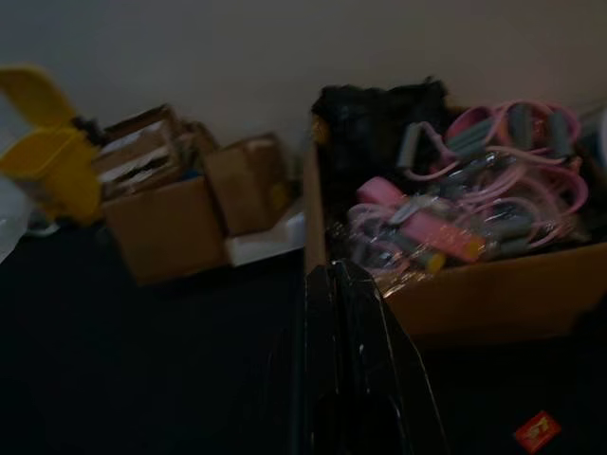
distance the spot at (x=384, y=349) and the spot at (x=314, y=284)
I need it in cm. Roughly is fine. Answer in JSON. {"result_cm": 2}
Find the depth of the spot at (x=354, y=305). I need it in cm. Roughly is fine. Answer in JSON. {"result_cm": 8}
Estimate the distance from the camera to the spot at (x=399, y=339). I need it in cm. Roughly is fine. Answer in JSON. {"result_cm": 7}
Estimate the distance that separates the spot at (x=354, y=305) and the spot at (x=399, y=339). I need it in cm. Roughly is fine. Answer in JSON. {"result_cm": 1}
